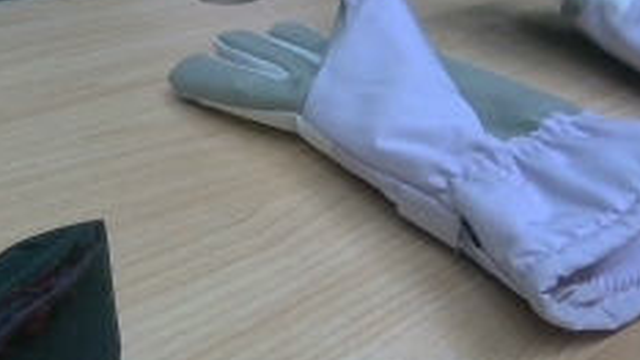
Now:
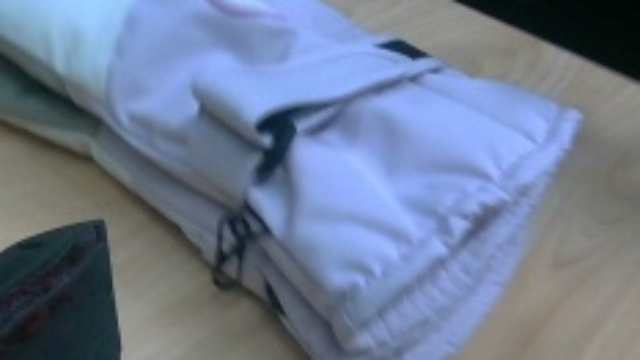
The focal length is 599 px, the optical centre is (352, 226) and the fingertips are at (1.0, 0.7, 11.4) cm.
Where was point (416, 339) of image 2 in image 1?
[618, 290]
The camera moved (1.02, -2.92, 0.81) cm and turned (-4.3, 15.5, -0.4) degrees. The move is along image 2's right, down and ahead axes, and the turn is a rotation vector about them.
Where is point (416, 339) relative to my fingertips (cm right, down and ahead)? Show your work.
Same point in image 1: (618, 290)
Lens distortion: small
Corrected for the turn = (618, 290) rotated by (4.3, -15.5, 0.4) degrees = (440, 243)
Disparity in y = 243 - 339 = -96 px
Pixels from centre = 243 - 226 = 17 px
Depth = (focal length × move down - pixels from centre × move ahead) / disparity = (599 × (-2.92) - 17 × 0.81) / (-96) = (-1749.08 - 13.77) / (-96) = -1762.85 / (-96) = 18.4 cm
Right of the camera = (x - centre x) × depth / focal length = (416 - 352) × 18.4 / 599 = 2.0 cm
Down from the camera = (y - centre y) × depth / focal length = (339 - 226) × 18.4 / 599 = 3.5 cm
Offset = (right, down, depth) - fingertips = (2.0, 3.5, 18.4) - (1.0, 0.7, 11.4) = (1.0, 2.8, 7.0) cm
Is that point where the fingertips would close? no
